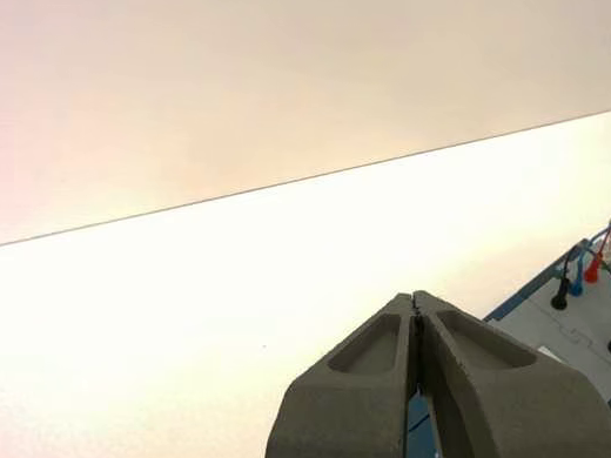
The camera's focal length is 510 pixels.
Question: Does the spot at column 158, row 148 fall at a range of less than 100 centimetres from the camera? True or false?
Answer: true

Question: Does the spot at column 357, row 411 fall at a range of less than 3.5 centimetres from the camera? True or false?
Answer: false

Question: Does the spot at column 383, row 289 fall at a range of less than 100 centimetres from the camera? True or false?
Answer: true

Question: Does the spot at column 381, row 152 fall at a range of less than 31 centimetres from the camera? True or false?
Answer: false

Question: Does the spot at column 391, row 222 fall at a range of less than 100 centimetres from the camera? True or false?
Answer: true

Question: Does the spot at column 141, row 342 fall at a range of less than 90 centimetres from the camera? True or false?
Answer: true

